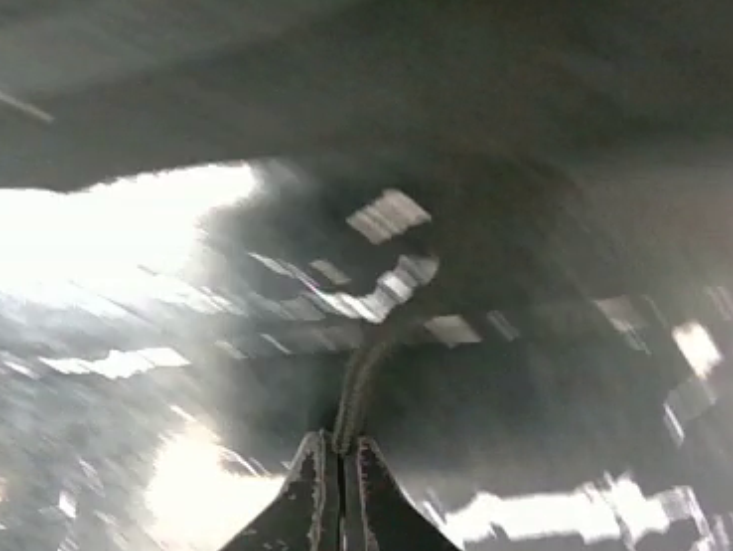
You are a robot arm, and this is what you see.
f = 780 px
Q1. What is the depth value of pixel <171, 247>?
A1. Around 0.141m.

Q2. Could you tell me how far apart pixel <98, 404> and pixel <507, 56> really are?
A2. Roughly 0.098m.

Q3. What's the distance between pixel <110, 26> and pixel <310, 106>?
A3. Just about 0.035m.

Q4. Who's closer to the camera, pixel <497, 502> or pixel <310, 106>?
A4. Looks like pixel <310, 106>.

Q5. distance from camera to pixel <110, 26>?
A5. It's 0.131m away.

